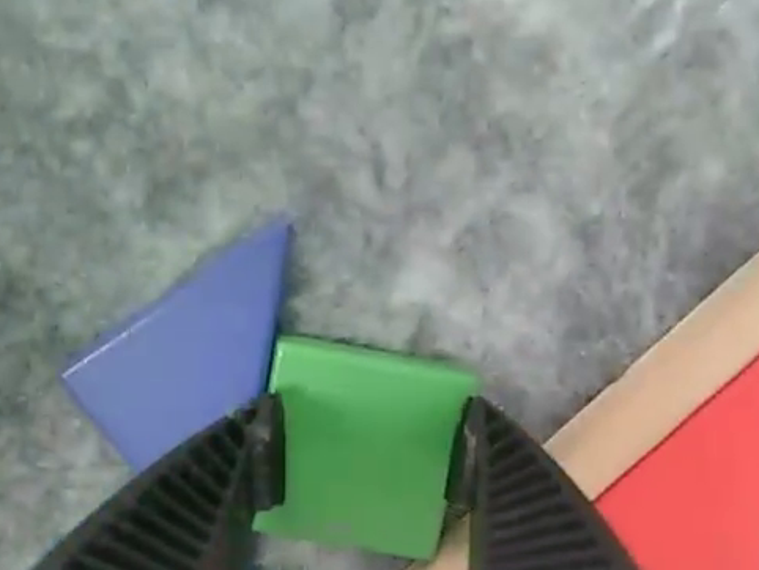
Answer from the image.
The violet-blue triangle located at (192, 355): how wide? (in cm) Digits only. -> 2.3
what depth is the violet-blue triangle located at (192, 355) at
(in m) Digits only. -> 0.122
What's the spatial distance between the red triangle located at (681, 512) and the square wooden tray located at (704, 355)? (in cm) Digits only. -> 2.9
